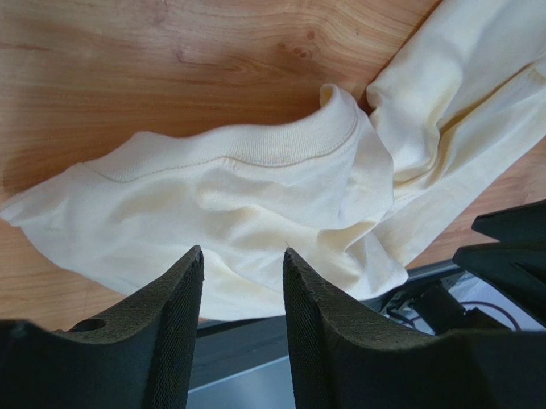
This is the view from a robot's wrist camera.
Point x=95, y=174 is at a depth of 18 cm.
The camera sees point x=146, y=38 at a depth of 17 cm.
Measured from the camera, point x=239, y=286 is 27 cm away.
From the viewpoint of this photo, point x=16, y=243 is 20 cm away.
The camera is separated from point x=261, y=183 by 21 cm.
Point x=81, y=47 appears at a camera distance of 16 cm.
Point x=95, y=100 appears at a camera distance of 17 cm.
